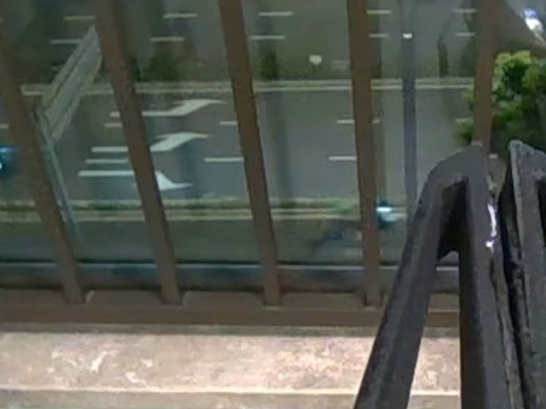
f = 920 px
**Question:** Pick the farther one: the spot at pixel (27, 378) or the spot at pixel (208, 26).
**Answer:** The spot at pixel (27, 378) is more distant.

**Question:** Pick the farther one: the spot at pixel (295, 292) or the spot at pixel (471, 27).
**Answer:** The spot at pixel (295, 292) is more distant.

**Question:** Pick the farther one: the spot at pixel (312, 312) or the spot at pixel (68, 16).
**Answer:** The spot at pixel (312, 312) is more distant.

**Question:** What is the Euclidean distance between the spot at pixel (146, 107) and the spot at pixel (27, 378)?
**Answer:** Roughly 421 mm.

